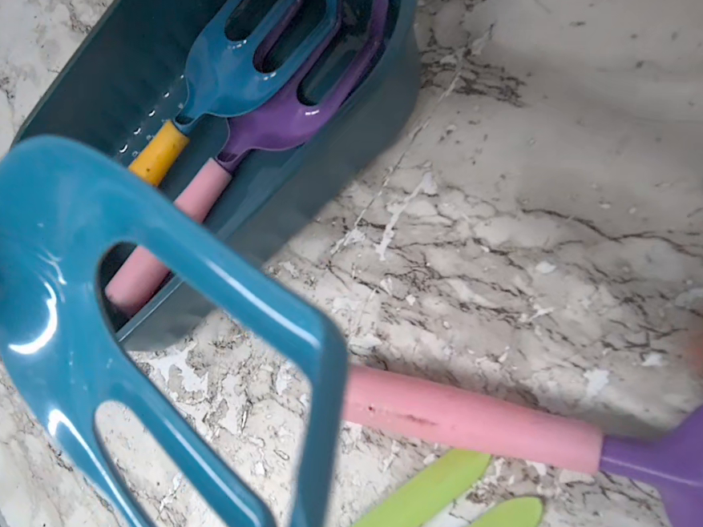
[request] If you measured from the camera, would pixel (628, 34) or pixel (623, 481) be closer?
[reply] Pixel (623, 481)
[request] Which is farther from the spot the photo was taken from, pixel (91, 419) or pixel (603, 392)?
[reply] Pixel (603, 392)
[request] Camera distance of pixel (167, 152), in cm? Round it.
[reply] 32 centimeters
